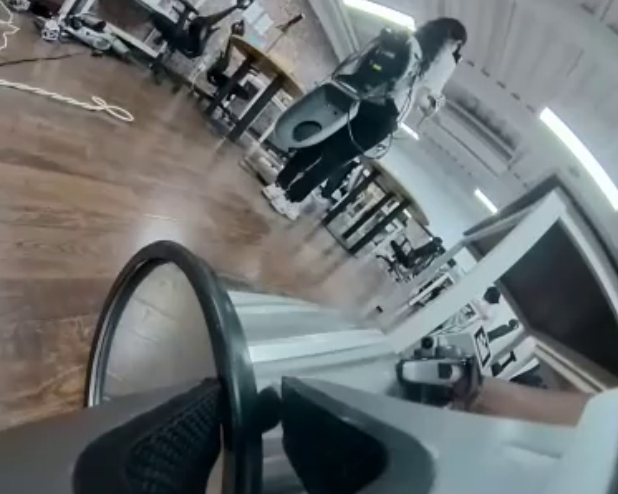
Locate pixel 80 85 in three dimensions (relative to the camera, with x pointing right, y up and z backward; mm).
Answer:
(-826, 649, -608)

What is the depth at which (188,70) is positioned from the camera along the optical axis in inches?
108.87

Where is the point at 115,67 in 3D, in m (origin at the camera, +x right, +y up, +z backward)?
(-1.169, 1.204, -1.104)

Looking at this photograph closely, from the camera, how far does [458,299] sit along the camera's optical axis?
501mm

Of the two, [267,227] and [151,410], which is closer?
[151,410]

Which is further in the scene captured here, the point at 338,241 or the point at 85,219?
the point at 338,241

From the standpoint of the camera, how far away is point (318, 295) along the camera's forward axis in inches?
35.74

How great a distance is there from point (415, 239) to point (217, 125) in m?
3.742

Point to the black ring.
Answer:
[168, 259]

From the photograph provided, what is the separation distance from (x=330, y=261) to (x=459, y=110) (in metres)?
3.927

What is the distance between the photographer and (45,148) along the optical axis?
321mm

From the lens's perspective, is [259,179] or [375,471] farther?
[259,179]

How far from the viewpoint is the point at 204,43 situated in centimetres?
170.9

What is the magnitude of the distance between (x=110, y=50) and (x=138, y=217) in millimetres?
1968

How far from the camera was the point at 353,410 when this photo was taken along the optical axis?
67 mm

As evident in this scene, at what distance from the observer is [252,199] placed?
3.746 feet

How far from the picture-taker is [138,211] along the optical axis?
0.449m

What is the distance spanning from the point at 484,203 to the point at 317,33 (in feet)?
13.949
